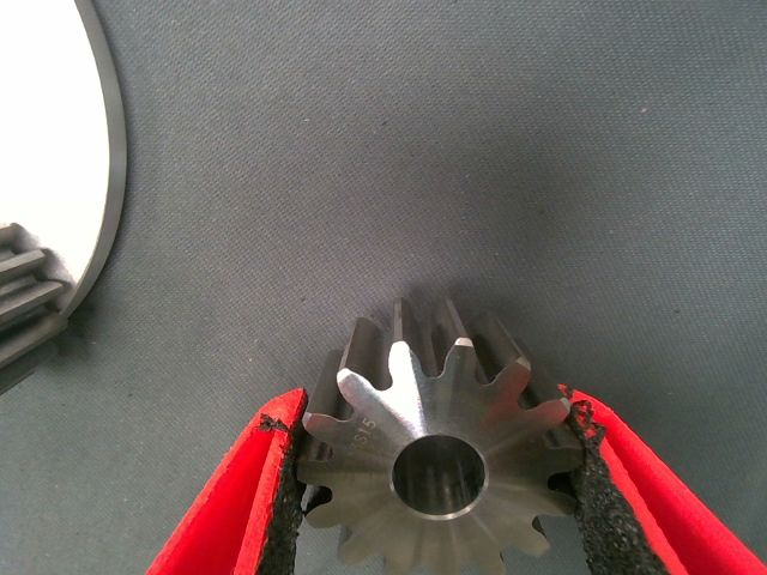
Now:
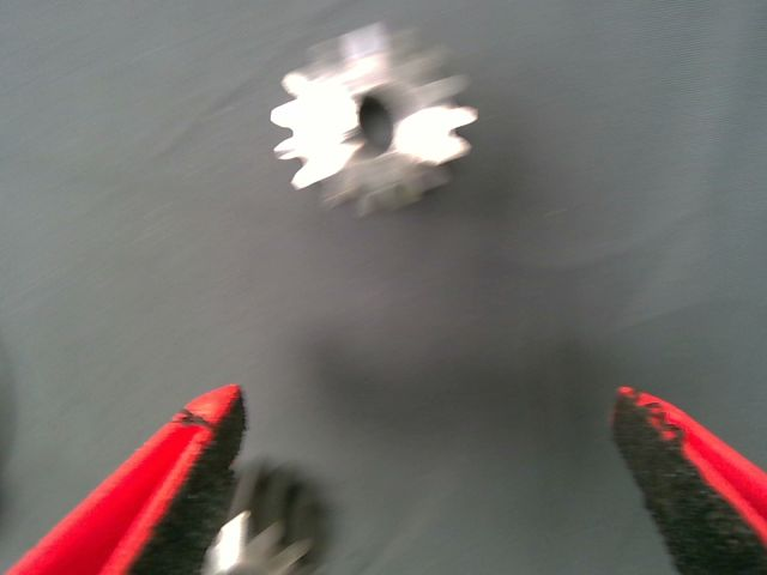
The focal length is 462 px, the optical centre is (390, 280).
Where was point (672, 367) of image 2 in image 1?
out of view
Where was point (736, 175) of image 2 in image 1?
out of view
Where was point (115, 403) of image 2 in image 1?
[258, 218]
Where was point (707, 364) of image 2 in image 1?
out of view
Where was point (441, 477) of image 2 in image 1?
[651, 391]
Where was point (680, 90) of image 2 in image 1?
out of view
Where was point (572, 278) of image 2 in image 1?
out of view
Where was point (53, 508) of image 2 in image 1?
[154, 348]
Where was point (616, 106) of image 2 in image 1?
out of view
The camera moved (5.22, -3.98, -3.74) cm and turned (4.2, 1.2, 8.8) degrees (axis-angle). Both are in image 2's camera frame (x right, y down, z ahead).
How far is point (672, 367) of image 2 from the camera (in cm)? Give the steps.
In image 1: out of view, so can't triangulate
Depth: about 14.8 cm
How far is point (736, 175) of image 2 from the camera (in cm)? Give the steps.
In image 1: out of view, so can't triangulate
Depth: about 13.3 cm
